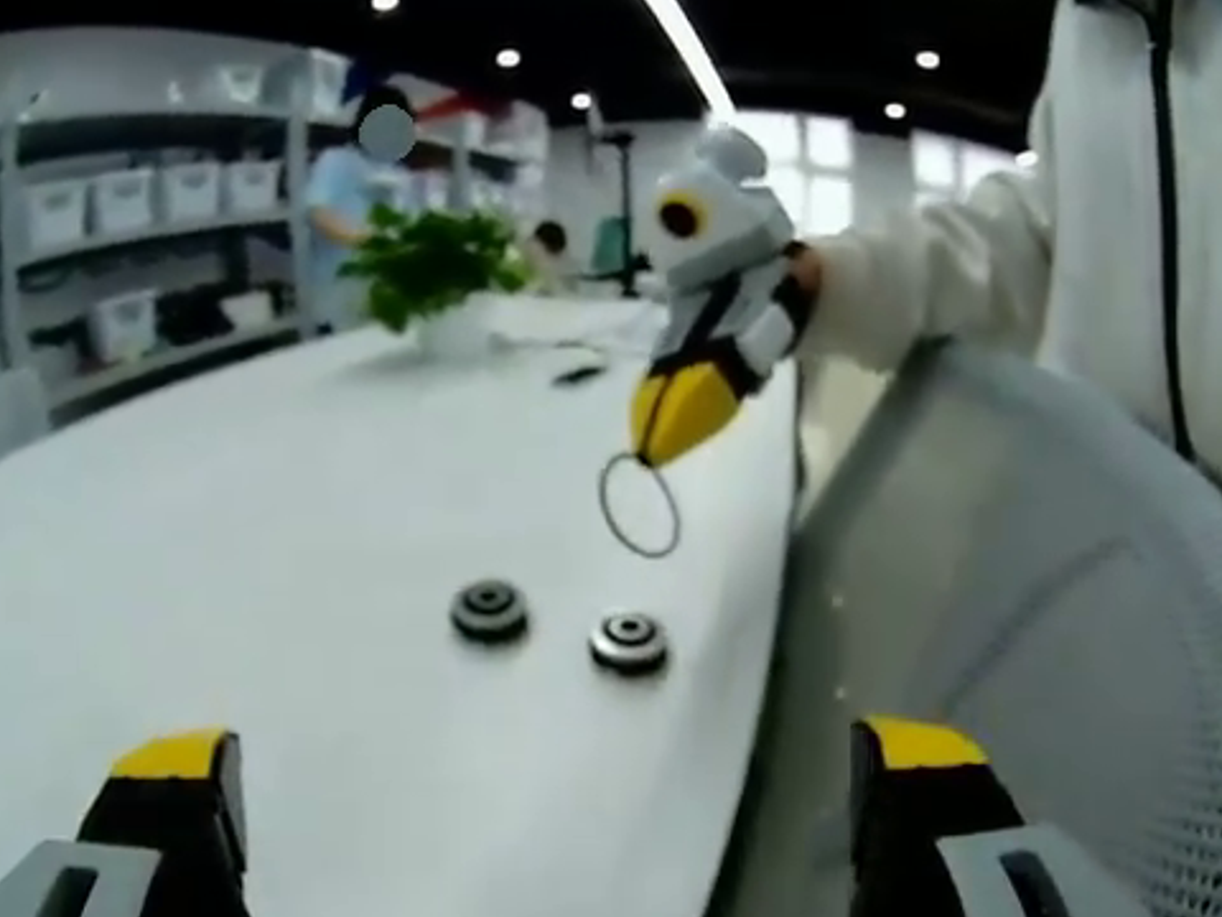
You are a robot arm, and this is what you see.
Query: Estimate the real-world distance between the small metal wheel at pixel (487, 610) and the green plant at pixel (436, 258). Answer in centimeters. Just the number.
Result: 73.4
